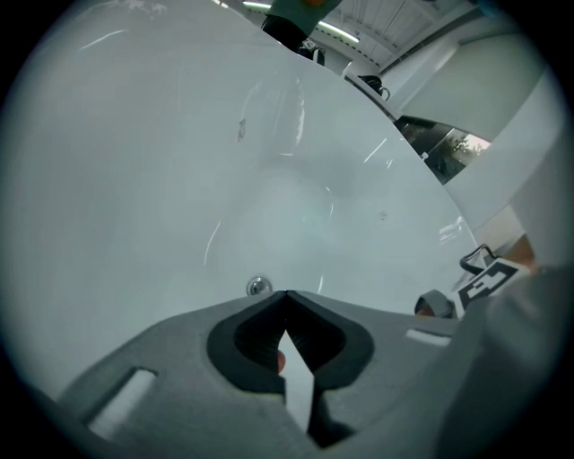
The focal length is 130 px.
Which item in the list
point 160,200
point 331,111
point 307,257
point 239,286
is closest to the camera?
point 160,200

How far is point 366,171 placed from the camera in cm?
55.1

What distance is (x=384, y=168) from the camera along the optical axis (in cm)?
49.0

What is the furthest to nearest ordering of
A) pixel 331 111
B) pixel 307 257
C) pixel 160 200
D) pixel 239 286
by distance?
1. pixel 331 111
2. pixel 307 257
3. pixel 239 286
4. pixel 160 200

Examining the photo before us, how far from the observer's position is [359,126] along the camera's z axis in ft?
1.949

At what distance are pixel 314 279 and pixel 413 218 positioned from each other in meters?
0.364

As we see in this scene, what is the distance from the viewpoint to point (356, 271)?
38.3 cm

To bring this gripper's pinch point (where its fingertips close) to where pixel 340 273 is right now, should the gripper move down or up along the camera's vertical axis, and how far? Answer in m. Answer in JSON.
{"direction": "down", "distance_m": 0.091}

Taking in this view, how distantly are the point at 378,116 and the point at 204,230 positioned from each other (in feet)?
3.345

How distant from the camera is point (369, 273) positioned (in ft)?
1.189

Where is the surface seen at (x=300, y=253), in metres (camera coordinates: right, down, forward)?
(0.045, 0.082, 0.428)

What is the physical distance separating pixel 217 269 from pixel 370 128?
37.00 inches

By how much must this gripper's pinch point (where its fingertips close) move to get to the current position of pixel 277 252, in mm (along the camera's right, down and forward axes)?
(-35, 21, 291)

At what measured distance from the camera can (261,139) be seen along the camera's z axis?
0.437m

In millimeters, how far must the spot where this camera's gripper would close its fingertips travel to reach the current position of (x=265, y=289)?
267

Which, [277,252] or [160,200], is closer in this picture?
[160,200]

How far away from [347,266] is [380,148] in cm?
60.0

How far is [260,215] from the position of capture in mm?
433

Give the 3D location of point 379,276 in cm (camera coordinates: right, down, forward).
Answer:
(27.7, 14.6, 34.5)

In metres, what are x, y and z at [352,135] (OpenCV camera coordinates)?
(0.356, -0.495, 0.605)

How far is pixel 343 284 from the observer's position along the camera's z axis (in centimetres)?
37.7

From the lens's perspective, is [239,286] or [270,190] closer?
[239,286]

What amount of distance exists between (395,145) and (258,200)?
690 mm

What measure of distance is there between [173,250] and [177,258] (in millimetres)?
20

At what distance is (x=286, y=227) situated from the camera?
1.498 ft

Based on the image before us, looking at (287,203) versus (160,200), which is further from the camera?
(287,203)

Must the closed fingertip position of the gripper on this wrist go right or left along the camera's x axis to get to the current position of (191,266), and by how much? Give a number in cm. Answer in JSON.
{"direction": "left", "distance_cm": 22.6}
